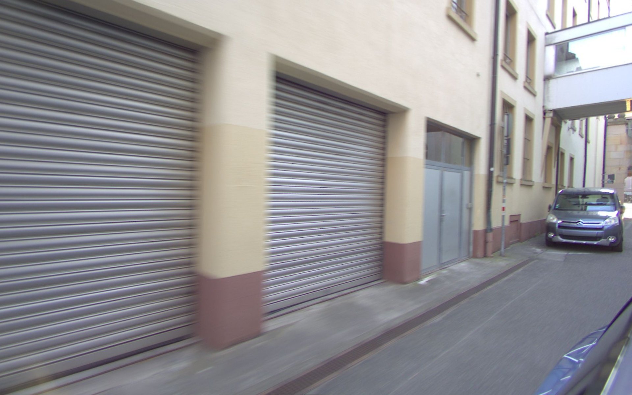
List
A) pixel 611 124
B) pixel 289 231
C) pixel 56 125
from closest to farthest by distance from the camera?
pixel 56 125 < pixel 289 231 < pixel 611 124

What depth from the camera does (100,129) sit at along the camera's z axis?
2.73 metres

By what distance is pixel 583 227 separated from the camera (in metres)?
8.91

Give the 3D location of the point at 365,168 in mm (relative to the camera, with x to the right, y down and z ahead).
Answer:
(875, -397, 5325)

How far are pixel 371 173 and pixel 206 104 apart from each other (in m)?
3.11

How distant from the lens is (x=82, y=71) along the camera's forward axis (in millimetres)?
2648

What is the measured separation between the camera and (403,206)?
5.52 m

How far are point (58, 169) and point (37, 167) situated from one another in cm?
13

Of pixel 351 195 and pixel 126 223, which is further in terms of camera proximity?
pixel 351 195

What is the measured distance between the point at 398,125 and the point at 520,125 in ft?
21.4

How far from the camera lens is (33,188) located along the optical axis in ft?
8.02

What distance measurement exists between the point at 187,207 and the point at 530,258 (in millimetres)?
8096

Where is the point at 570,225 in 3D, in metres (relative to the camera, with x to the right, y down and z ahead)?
(7.22, 0.86, 9.12)

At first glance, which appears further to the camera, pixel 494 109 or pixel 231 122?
pixel 494 109

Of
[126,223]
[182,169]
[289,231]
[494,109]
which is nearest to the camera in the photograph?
[126,223]

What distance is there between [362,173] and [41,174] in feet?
13.2

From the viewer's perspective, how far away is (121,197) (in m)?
2.85

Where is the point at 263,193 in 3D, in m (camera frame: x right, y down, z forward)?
(-0.58, 0.00, 3.88)

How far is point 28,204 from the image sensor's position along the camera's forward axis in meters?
2.44

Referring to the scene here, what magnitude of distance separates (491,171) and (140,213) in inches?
308

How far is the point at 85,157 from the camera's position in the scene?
105 inches

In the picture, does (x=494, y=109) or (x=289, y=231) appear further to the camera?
(x=494, y=109)

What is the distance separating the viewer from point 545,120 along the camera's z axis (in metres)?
12.1
